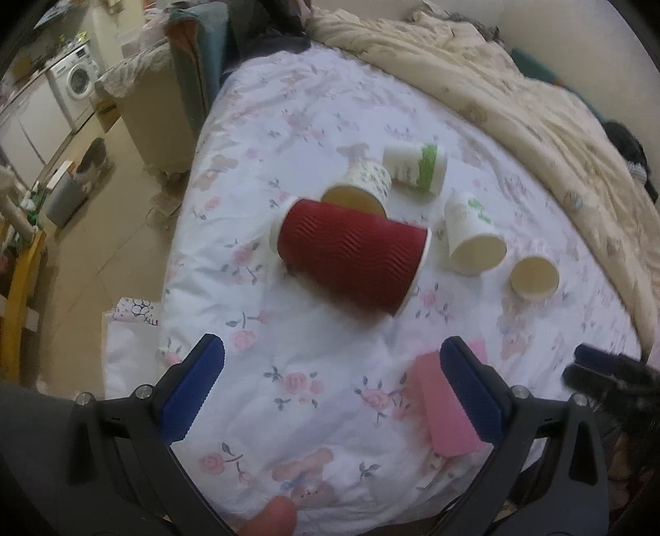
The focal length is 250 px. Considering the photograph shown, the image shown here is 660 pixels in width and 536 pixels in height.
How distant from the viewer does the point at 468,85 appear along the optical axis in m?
0.42

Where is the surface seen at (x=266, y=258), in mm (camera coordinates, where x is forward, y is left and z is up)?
(249, 65, 6)

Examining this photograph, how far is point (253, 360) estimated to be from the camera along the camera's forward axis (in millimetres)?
202

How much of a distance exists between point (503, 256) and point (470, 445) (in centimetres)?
20.6

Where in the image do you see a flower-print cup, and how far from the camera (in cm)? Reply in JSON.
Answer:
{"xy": [363, 184], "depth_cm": 23.2}

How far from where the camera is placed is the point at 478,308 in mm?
259

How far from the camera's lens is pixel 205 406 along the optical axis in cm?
16.3

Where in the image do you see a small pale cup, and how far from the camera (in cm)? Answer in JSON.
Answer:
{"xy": [534, 278], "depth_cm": 25.1}

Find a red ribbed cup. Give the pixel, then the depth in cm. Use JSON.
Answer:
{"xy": [351, 256], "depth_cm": 19.7}

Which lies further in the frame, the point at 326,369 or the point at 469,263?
the point at 469,263

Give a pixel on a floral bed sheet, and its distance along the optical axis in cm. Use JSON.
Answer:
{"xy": [314, 111], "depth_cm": 38.5}

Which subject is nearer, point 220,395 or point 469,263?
point 220,395

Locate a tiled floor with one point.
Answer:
(95,231)

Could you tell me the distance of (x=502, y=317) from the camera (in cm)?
25.4

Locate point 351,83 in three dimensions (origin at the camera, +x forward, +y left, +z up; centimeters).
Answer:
(45.9, -4.5, 40.2)

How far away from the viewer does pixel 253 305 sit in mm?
224

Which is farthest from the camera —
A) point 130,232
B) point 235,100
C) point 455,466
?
point 130,232

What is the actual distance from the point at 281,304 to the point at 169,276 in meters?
0.12

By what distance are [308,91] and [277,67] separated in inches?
5.65

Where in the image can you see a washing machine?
(76, 78)

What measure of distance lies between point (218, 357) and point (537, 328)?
14.17 inches

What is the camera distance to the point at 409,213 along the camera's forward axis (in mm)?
310

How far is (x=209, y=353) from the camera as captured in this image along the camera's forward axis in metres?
0.10
